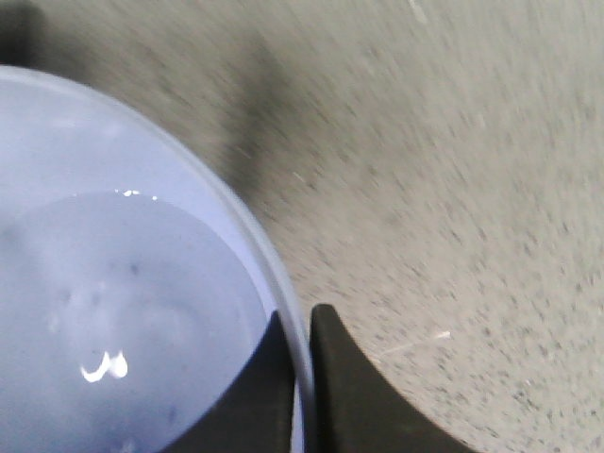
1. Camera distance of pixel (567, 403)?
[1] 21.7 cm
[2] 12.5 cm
[1] 21.7 cm
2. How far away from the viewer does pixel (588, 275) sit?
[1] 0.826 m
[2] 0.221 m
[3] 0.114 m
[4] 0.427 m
[2] 0.221 m
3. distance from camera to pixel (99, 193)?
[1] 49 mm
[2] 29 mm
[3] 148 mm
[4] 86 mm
[3] 148 mm
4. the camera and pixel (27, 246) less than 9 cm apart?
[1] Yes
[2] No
[2] No
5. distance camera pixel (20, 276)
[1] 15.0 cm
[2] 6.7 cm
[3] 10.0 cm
[1] 15.0 cm
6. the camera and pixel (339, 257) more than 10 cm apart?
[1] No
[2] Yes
[2] Yes
